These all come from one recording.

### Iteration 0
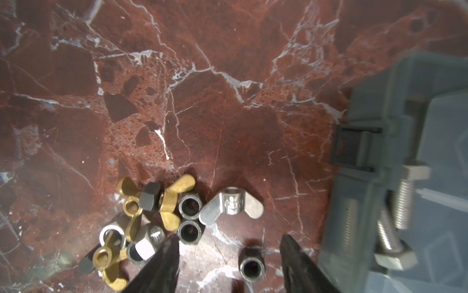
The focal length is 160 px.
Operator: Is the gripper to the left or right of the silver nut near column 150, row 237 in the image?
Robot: Right
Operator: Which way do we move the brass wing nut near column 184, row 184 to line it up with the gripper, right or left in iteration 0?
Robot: Right
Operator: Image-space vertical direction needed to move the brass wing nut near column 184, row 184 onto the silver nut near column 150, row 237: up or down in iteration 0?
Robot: Down

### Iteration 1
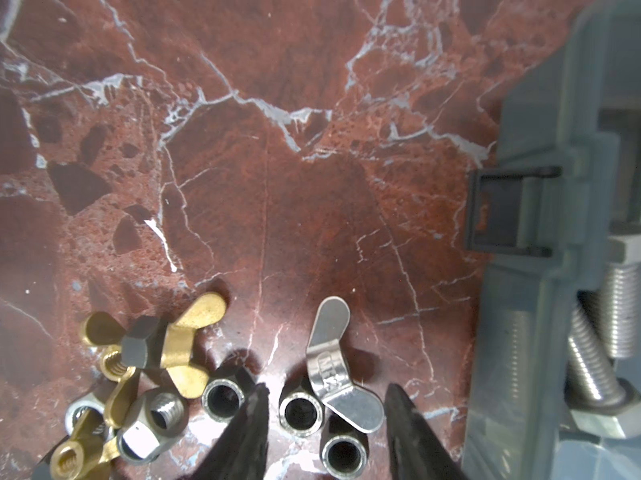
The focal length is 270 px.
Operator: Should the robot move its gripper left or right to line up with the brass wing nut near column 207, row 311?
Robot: Left
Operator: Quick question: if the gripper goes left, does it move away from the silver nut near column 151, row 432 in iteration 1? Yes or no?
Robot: No
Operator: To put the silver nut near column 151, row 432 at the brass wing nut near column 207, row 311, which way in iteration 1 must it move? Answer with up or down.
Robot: Up
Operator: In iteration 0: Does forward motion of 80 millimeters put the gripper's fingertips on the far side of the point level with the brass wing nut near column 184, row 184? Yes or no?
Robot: Yes
